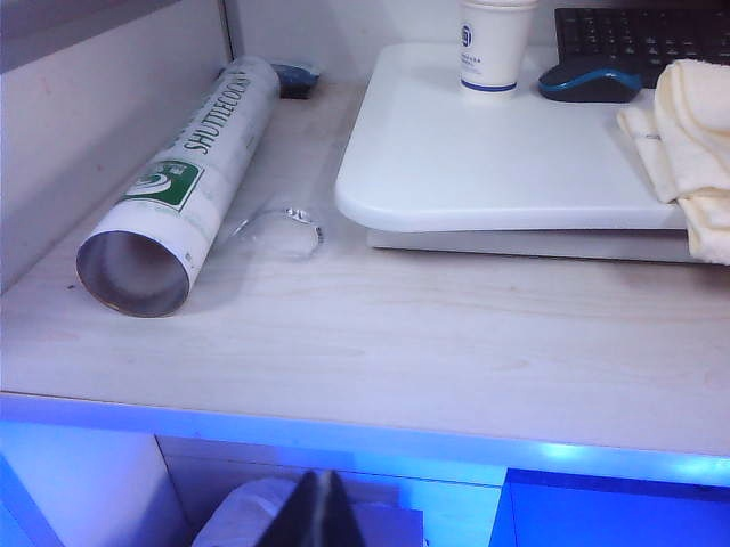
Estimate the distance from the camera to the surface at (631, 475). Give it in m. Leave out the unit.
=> 0.260
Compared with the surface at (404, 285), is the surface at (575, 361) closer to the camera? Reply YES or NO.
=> YES
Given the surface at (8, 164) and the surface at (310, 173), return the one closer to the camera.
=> surface at (8, 164)
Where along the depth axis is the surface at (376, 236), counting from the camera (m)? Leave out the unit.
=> 0.376
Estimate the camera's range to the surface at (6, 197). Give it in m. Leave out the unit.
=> 0.340
